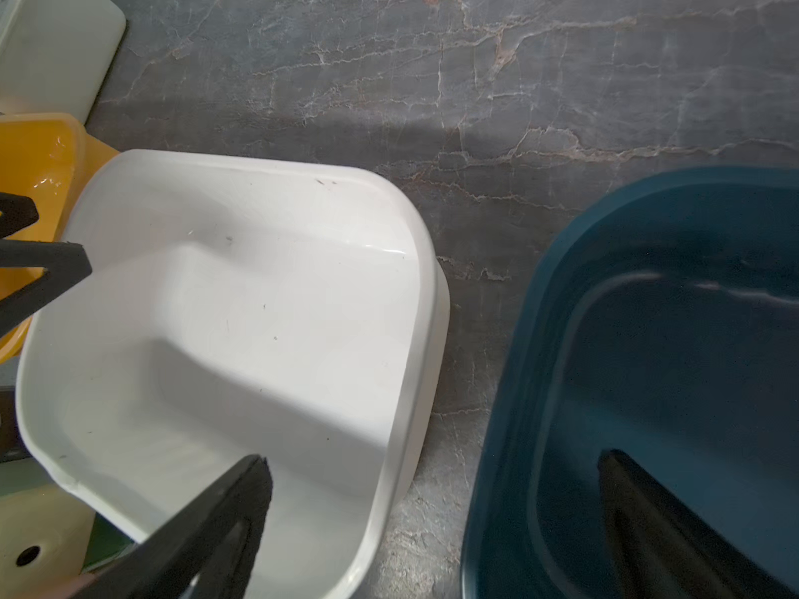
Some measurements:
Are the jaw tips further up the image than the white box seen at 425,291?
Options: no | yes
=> no
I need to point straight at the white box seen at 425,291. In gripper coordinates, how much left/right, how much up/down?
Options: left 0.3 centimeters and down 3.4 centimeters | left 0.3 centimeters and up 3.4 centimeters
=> left 0.3 centimeters and up 3.4 centimeters
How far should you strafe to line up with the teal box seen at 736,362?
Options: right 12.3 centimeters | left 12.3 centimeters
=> right 12.3 centimeters
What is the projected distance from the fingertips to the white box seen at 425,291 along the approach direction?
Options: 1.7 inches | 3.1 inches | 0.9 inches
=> 1.7 inches
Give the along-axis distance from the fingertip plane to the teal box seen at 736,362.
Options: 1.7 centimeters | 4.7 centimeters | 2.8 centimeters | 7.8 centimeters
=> 4.7 centimeters
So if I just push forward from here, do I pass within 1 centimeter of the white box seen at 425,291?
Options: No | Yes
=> No
